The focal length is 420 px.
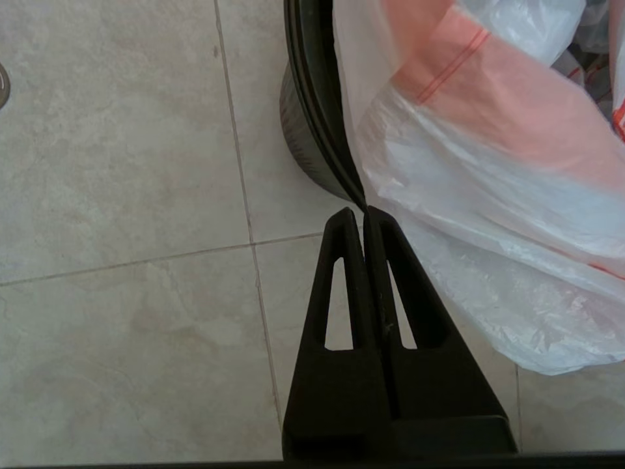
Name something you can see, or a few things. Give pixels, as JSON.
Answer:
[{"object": "bag", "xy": [493, 195]}, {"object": "black bin", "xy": [302, 129]}]

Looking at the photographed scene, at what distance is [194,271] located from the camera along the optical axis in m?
0.45

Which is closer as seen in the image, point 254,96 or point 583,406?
point 254,96

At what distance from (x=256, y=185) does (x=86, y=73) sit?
188 mm

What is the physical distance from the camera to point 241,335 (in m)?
0.47

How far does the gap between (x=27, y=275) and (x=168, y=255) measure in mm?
132

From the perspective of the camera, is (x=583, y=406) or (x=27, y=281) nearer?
(x=27, y=281)

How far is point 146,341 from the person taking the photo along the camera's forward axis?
17.54 inches

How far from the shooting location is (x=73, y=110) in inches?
16.03

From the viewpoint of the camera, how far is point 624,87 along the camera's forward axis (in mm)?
181

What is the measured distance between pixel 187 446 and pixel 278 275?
0.21 meters

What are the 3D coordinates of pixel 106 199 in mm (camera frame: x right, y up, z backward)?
(-202, 34, -421)

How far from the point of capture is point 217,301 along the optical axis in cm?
45.5

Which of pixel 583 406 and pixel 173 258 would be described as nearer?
pixel 173 258

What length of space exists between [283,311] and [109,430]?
220 mm

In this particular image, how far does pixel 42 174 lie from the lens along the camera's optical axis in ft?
1.34

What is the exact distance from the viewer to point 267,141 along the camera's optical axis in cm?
44.6

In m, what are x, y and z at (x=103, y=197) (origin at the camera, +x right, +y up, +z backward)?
(-0.205, 0.037, -0.421)
